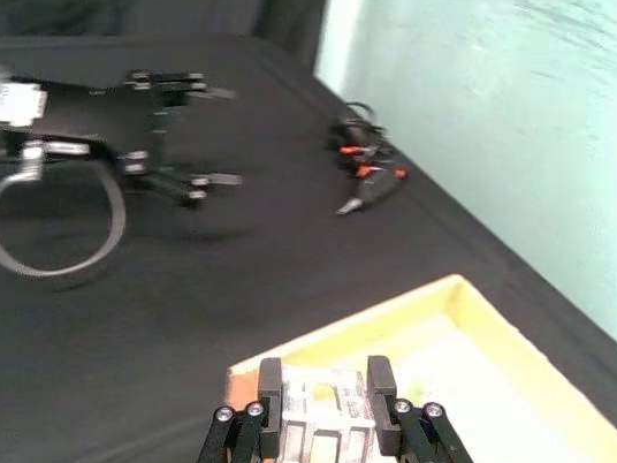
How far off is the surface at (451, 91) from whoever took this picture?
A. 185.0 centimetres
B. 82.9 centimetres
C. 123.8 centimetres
B
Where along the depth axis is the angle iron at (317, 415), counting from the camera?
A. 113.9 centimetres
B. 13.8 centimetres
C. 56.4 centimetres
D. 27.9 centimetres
B
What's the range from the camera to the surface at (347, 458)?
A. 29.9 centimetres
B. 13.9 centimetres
B
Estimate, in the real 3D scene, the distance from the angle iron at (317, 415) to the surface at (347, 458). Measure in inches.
0.6 inches
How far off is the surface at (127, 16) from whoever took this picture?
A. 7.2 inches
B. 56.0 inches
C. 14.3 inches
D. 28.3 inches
D
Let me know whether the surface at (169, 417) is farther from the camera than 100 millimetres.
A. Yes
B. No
A
